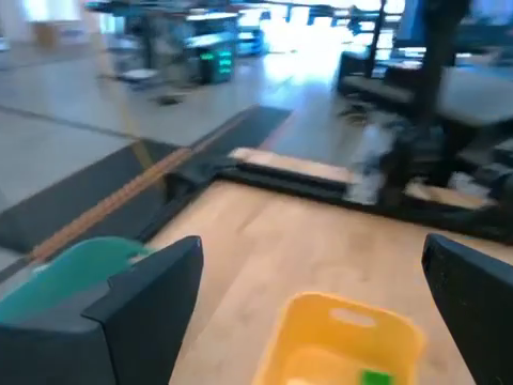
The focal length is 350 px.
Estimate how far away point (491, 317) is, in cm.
7.7
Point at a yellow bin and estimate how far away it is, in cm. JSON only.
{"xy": [341, 332], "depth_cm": 38.6}
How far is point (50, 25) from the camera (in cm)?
501.5
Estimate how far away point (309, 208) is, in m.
0.68
